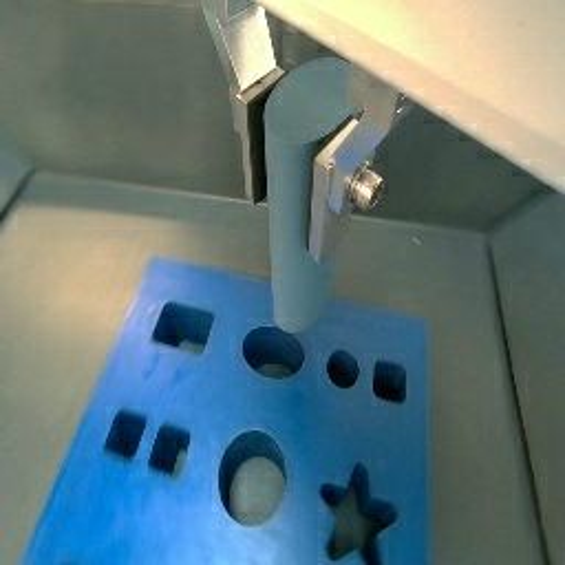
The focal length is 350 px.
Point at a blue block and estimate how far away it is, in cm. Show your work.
Location: (199, 380)
Endpoints: (87, 411), (427, 411)
Span in the image = 427 − 87 = 340 px
Actual span ≈ 23.4 cm
Distance from the camera = focal length × actual span / span in the image = 350 × 23.4 / 340 = 24.1 cm
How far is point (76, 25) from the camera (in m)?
0.309
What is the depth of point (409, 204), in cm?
36.2
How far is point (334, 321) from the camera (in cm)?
26.5
